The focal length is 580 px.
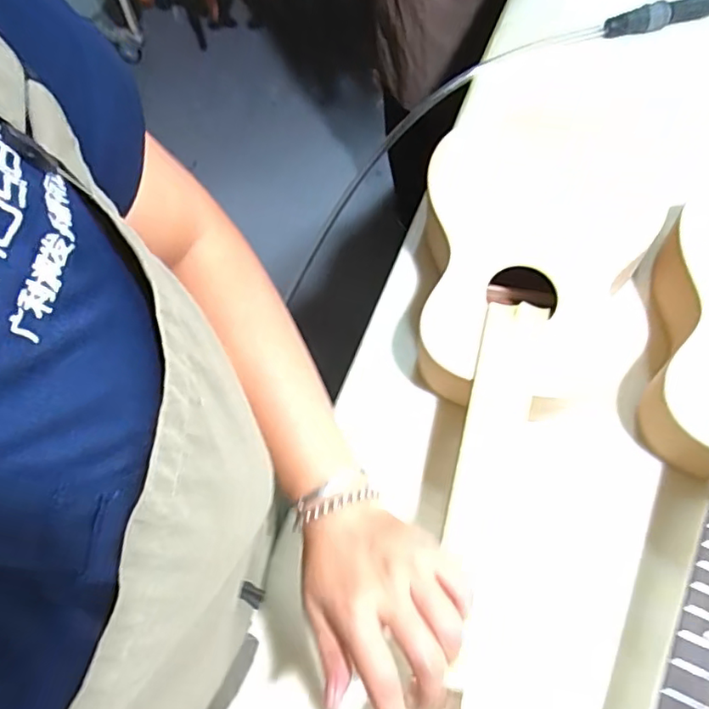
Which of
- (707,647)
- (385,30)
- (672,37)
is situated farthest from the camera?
(385,30)

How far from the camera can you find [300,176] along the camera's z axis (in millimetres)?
1930

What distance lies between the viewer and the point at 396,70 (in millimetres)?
1103

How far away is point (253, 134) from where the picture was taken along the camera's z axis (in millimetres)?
2014

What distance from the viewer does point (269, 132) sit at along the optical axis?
197.7 centimetres

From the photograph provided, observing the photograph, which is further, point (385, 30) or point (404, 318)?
point (385, 30)

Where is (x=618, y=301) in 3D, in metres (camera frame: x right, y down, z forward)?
(0.248, -0.049, 0.534)

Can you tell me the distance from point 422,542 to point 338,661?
80 mm

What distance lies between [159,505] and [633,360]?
45.0 cm

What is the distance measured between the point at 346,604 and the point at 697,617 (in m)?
0.23

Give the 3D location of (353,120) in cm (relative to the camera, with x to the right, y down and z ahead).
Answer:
(0.2, -68.8, 177.4)

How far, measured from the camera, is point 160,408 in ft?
0.63

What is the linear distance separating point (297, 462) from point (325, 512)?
0.04 meters

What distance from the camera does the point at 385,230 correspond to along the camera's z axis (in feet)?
5.31

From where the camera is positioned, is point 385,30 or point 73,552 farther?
point 385,30

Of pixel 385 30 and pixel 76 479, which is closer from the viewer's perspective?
pixel 76 479

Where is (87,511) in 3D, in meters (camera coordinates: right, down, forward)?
(-0.078, 0.047, 0.171)

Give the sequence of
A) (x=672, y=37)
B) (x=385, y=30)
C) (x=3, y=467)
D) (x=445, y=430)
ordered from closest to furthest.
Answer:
1. (x=3, y=467)
2. (x=445, y=430)
3. (x=672, y=37)
4. (x=385, y=30)

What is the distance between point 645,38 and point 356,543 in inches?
26.42

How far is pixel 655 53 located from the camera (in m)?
0.67

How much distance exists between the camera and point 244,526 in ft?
0.78

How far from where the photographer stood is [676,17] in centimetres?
68.0

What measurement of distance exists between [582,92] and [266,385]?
0.58 m
